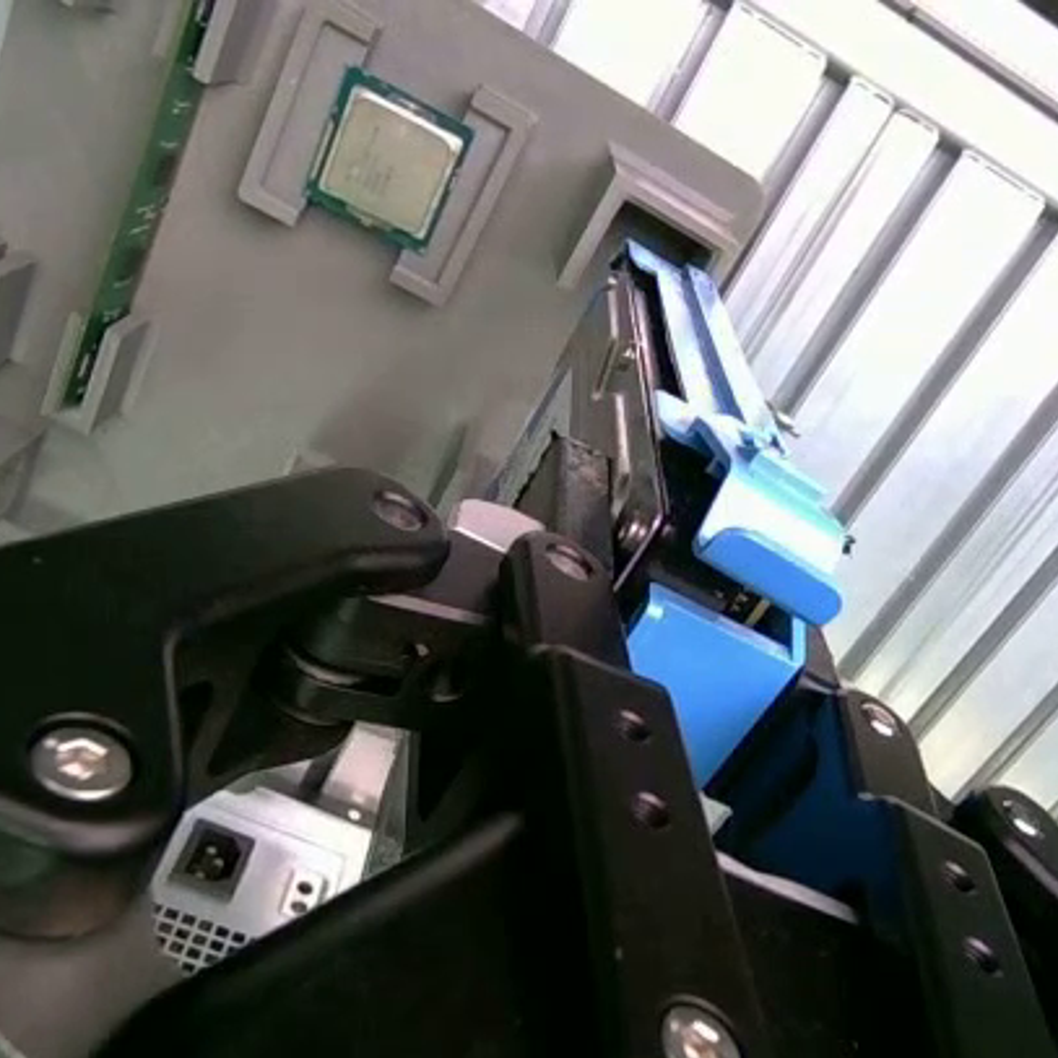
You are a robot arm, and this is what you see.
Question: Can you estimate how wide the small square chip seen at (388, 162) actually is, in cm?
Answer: My estimate is 3.7 cm.

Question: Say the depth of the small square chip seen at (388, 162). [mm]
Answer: It's roughly 283 mm from the lens.

